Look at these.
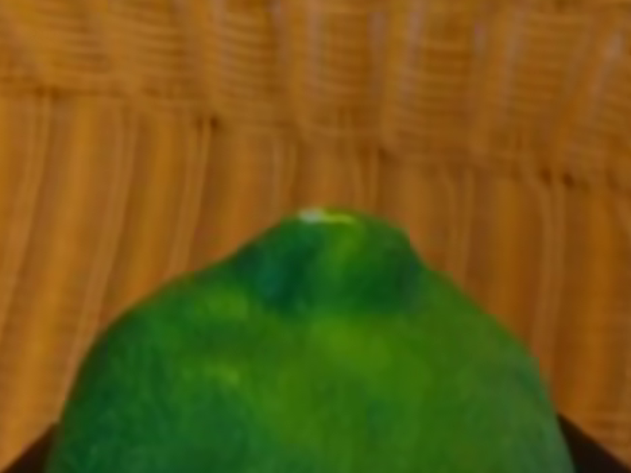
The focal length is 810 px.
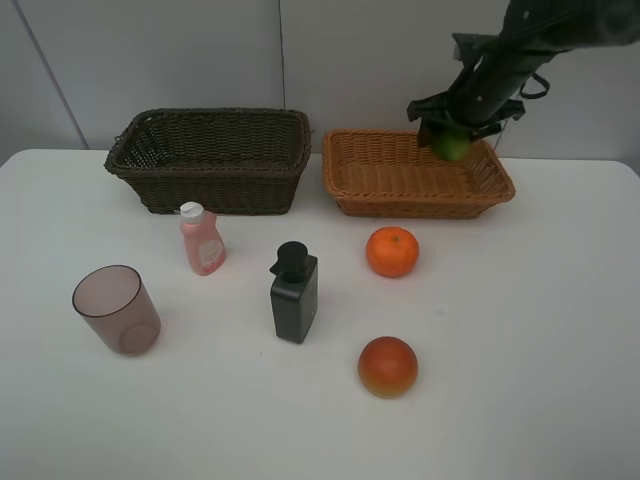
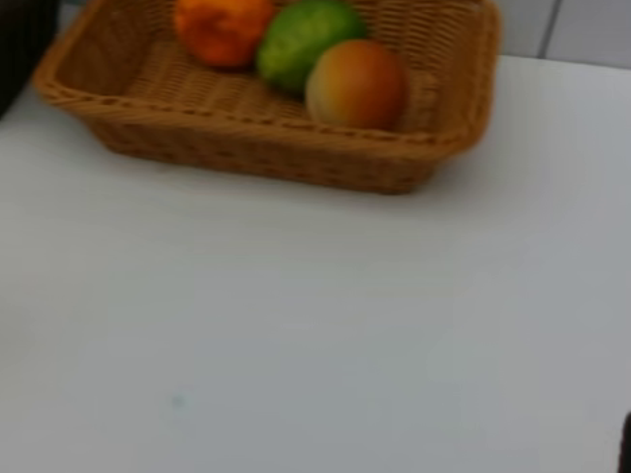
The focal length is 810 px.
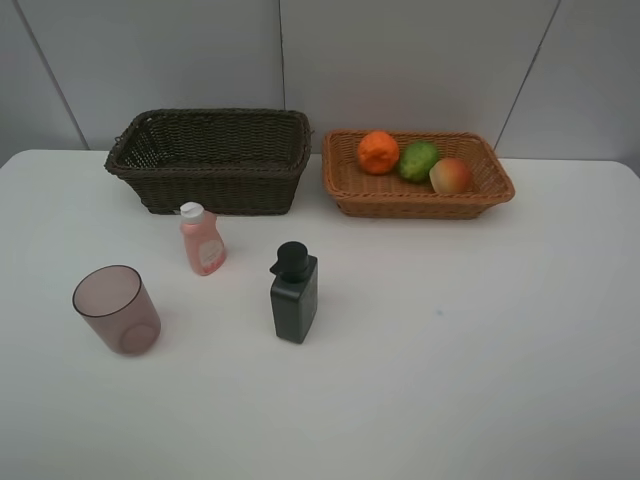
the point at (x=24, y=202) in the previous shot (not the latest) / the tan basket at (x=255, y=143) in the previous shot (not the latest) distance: 16.4 cm
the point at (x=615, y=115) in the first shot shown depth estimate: 23.9 cm
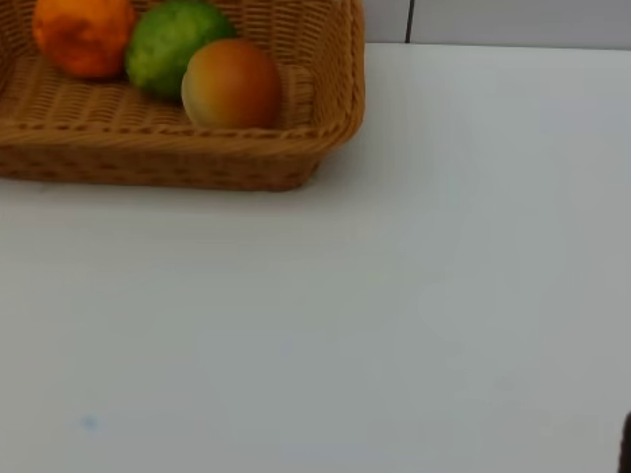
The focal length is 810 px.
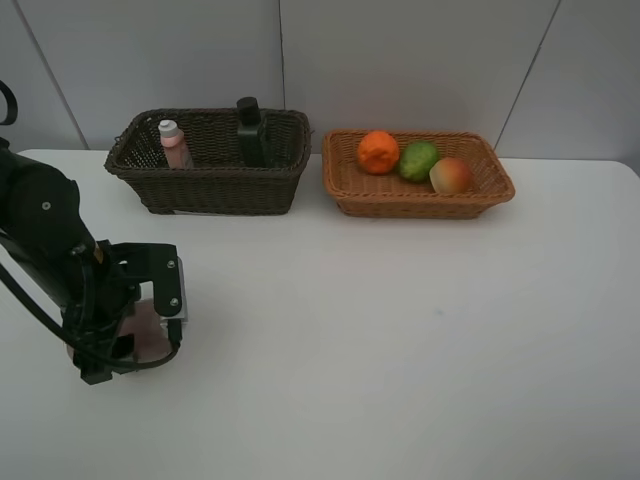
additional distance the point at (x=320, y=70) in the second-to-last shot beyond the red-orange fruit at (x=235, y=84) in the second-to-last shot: 9.6 cm
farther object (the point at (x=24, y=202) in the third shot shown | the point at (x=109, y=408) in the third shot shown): the point at (x=24, y=202) in the third shot shown
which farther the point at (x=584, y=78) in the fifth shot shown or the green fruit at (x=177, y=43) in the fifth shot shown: the point at (x=584, y=78) in the fifth shot shown
